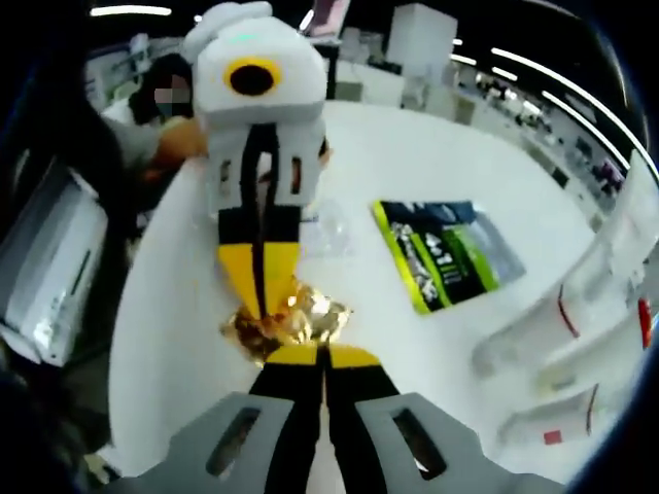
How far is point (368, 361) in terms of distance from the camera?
0.082 metres

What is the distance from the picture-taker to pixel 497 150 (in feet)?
1.467

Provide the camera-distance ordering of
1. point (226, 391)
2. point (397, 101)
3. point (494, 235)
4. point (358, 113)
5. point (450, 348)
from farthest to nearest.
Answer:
point (397, 101) → point (358, 113) → point (494, 235) → point (450, 348) → point (226, 391)

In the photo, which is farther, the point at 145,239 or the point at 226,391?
the point at 145,239

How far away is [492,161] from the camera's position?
37.1 centimetres

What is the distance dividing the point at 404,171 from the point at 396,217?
3.98 inches

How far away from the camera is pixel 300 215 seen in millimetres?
127

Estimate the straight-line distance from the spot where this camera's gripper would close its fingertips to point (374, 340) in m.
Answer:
0.020

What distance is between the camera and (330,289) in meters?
0.151

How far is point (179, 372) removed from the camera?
0.102m

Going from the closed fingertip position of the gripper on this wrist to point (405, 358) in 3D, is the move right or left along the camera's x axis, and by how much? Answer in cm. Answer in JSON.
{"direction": "right", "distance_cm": 4.0}

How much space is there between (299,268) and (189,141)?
0.258 metres

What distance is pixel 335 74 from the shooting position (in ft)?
2.421

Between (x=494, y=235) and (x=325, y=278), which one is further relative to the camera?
(x=494, y=235)

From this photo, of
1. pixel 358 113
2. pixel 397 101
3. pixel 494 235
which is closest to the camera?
pixel 494 235

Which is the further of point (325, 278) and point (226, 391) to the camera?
point (325, 278)

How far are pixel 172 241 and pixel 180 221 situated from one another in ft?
0.083

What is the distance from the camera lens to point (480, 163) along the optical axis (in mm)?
340

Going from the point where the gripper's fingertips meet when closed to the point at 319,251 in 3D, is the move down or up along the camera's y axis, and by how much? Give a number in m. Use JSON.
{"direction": "up", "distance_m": 0.051}

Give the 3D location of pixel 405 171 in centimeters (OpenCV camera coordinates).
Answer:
(10.4, -9.9, 26.4)

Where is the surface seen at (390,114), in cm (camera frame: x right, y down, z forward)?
(15.7, -32.2, 44.8)

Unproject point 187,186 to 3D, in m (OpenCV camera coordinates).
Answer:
(-0.167, -0.072, 0.219)

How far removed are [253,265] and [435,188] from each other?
23.2 cm

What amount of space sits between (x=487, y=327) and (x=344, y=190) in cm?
19.1

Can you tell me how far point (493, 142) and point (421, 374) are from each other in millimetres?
758

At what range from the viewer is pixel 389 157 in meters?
0.285

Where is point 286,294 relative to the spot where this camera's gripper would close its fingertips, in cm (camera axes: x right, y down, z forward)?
(-3.6, -2.5, 0.5)
